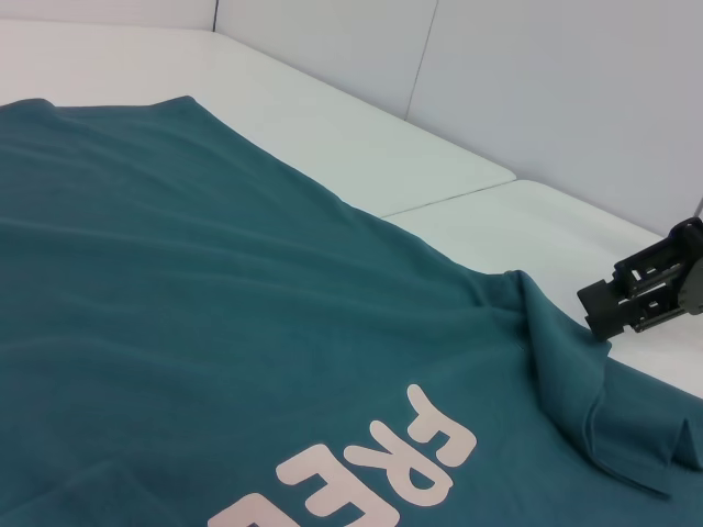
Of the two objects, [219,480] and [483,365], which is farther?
[483,365]

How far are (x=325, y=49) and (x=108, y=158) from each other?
516mm

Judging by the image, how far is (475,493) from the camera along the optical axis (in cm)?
32.1

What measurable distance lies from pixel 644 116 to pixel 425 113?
0.28 metres

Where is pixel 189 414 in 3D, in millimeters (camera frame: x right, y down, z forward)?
(-74, 70, 319)

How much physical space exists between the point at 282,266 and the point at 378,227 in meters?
0.12

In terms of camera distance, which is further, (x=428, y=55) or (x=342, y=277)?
(x=428, y=55)

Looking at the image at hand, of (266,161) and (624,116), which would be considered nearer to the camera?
(266,161)

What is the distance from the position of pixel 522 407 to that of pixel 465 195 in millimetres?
353

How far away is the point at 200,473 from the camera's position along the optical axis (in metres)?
0.29

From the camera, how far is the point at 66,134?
572 mm

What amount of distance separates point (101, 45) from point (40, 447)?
0.70m

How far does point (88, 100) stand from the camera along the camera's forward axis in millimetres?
669

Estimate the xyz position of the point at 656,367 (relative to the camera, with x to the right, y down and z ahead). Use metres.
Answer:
(0.222, 0.071, 0.481)

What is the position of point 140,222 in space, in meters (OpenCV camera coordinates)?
(-0.143, -0.032, 0.471)

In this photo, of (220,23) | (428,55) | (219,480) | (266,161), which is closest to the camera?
(219,480)

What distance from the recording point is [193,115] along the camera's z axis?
0.69 metres

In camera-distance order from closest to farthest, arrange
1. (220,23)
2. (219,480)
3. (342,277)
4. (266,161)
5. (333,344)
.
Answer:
(219,480) < (333,344) < (342,277) < (266,161) < (220,23)

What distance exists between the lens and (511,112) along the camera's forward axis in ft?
2.73

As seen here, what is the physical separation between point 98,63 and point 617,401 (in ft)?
2.20

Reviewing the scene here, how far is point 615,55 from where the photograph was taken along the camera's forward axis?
0.74m

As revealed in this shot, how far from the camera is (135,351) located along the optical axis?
34.9cm

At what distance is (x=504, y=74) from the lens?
2.707 ft
